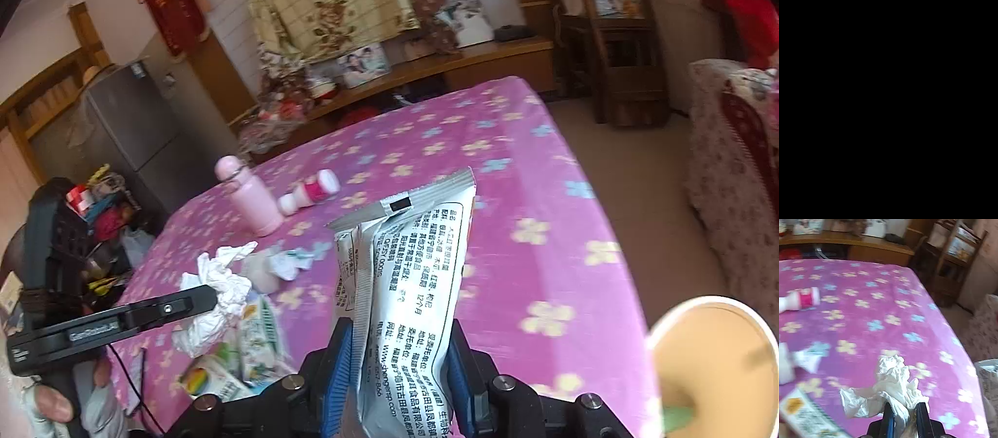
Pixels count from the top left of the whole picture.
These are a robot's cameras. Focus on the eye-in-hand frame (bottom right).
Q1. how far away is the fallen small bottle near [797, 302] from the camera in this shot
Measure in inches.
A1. 13.6 inches from the camera.

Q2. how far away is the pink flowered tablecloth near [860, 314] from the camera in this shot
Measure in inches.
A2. 16.5 inches from the camera.

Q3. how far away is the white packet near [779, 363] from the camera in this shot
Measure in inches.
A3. 8.4 inches from the camera.

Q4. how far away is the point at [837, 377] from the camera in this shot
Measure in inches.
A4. 10.7 inches from the camera.

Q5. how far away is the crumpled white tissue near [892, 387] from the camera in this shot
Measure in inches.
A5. 4.4 inches from the camera.

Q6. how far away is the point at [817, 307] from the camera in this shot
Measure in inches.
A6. 15.6 inches from the camera.

